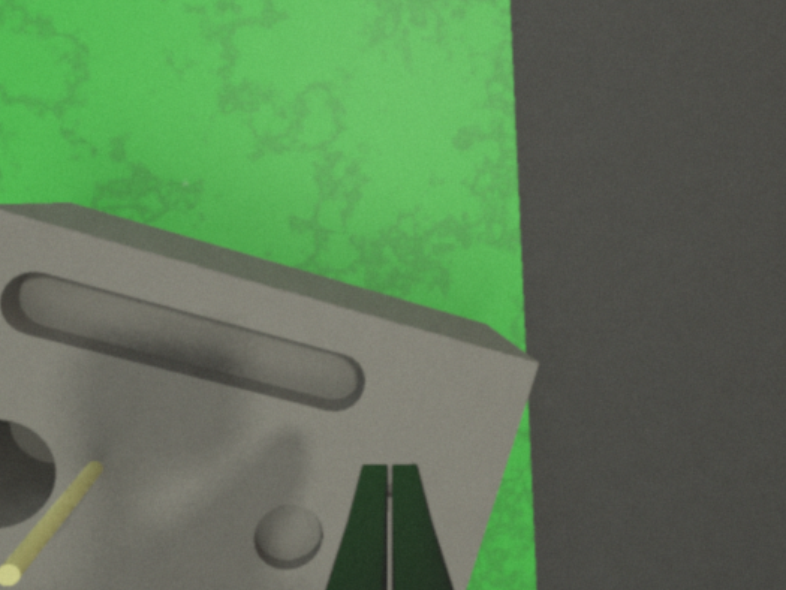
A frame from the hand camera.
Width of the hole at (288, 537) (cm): 2.5 cm
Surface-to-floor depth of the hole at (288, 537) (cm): 0.6 cm
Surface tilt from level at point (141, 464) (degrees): 0°
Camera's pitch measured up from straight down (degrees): 12°
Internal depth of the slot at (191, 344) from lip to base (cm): 1.4 cm
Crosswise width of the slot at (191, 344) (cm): 2.2 cm
